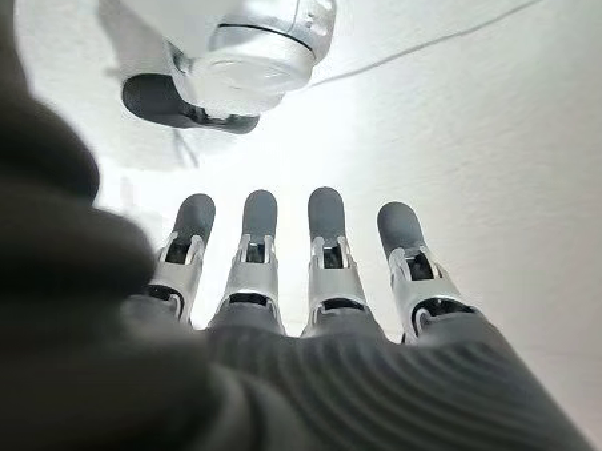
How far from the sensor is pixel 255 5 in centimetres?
22.2

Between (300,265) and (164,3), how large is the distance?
1.278 ft

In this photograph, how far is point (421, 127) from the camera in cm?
54.4

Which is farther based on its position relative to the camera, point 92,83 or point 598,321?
point 598,321

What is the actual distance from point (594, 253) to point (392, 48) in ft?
1.367

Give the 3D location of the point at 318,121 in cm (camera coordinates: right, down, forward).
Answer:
(2.3, -13.6, 51.4)

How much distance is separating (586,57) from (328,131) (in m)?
0.381

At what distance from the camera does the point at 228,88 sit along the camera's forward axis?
289mm

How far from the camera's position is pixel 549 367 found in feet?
2.063

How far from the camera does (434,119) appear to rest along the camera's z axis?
54.6 cm

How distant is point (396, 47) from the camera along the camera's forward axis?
20.61 inches

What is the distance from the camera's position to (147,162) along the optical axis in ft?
1.553

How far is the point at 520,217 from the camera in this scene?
1.932 ft

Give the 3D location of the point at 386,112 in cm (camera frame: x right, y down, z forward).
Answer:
(11.2, -15.1, 53.1)

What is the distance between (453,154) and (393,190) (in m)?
0.096

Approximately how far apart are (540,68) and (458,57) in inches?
4.70

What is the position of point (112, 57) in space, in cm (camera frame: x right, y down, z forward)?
(-22.5, -20.2, 44.5)

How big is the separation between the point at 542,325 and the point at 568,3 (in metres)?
0.452

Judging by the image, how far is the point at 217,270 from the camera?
0.508 meters

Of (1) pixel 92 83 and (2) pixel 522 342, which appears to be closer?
(1) pixel 92 83
